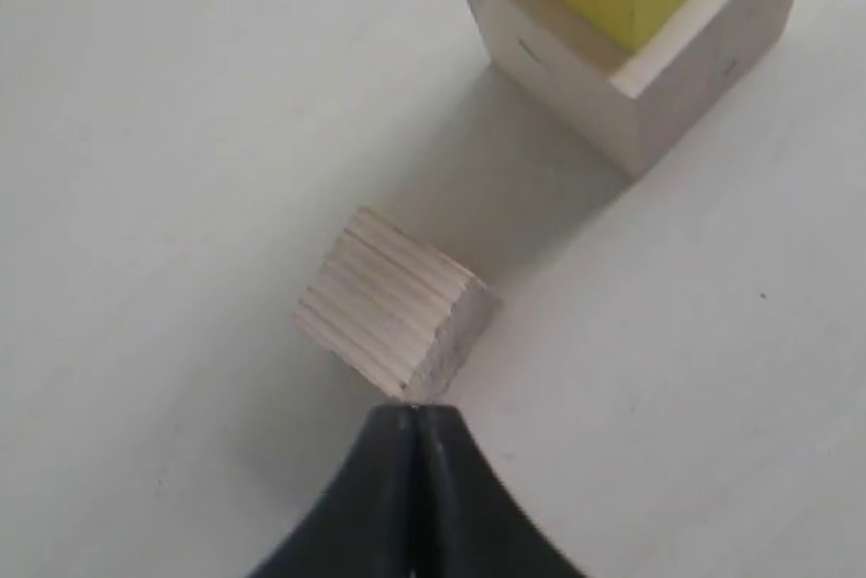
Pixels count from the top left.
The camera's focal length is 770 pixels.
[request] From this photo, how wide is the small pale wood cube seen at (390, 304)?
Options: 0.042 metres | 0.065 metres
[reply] 0.065 metres
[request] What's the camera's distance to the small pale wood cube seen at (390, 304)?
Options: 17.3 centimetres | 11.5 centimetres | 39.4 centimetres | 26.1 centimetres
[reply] 26.1 centimetres
